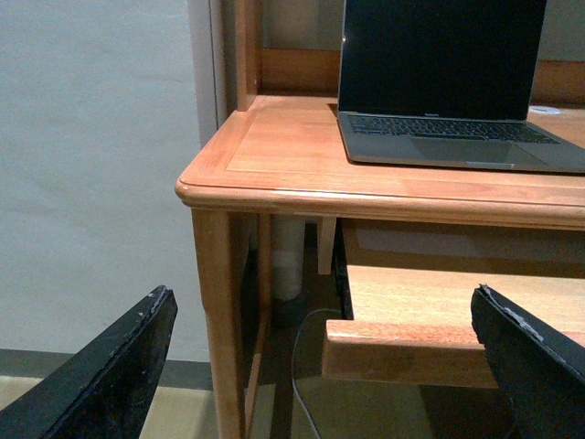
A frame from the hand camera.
Give me the range from the camera to the spot at pixel column 56, row 240.
a) 730 mm
b) 2846 mm
c) 1441 mm
a)
Farther one, the spot at pixel column 283, row 119 or the spot at pixel column 547, row 187?
a) the spot at pixel column 547, row 187
b) the spot at pixel column 283, row 119
b)
How far does the spot at pixel column 173, row 94 lie from the point of view of this shot?
a) 237 mm
b) 374 mm
c) 591 mm
c)
How distant is the spot at pixel column 173, row 94 from the spot at pixel column 283, row 119?
a) 21 mm
b) 90 mm
c) 44 mm
d) 187 mm
d)
Which is the far one, the spot at pixel column 279, row 314 or the spot at pixel column 491, row 340?
a) the spot at pixel column 279, row 314
b) the spot at pixel column 491, row 340
a)
How far from the spot at pixel column 491, row 340 is the spot at pixel column 260, row 307?
a) 1010 mm
b) 687 mm
a)
Has the spot at pixel column 260, row 307 got more than 600 mm of space between it and the camera?
a) Yes
b) No
a)
Between the spot at pixel column 279, row 314 and the spot at pixel column 56, row 240, what's the distance?
a) 653 mm
b) 1305 mm
c) 327 mm
d) 164 mm
a)
